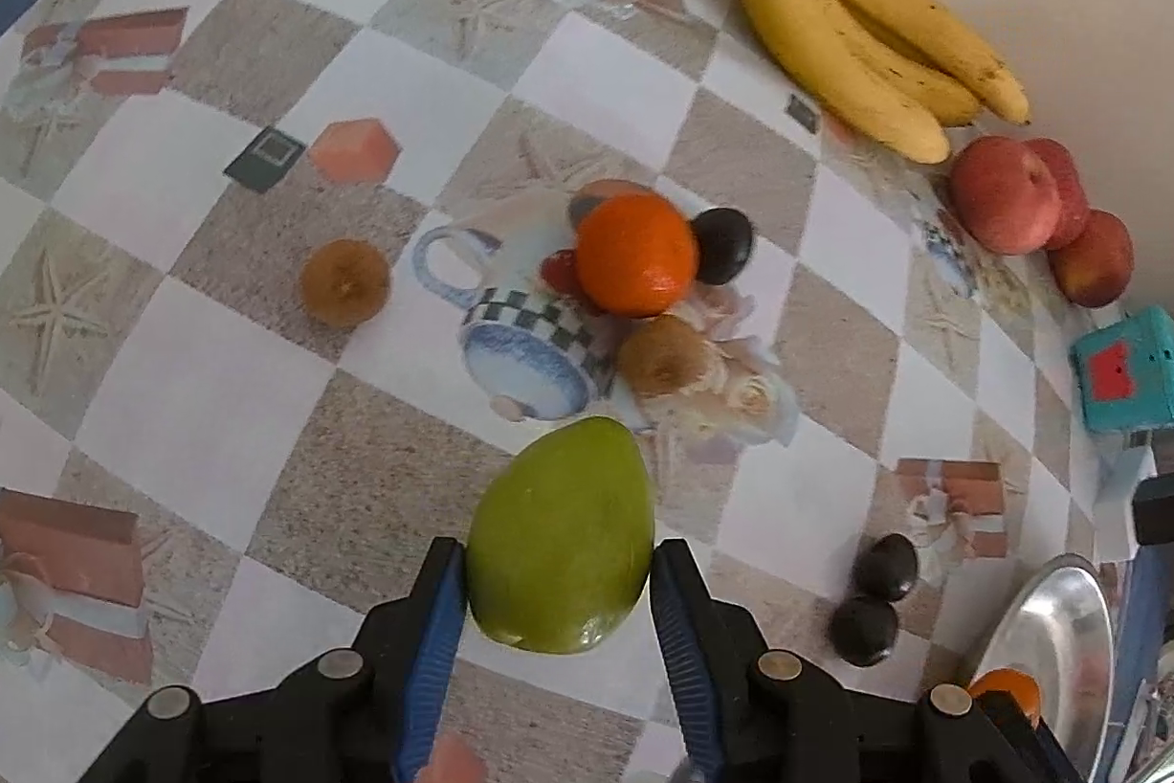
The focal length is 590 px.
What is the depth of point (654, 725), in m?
0.169
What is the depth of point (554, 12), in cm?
22.0
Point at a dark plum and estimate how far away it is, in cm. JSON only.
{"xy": [724, 244], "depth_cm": 19.1}
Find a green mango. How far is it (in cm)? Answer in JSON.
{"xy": [562, 539], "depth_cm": 10.7}
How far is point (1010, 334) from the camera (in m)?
0.274
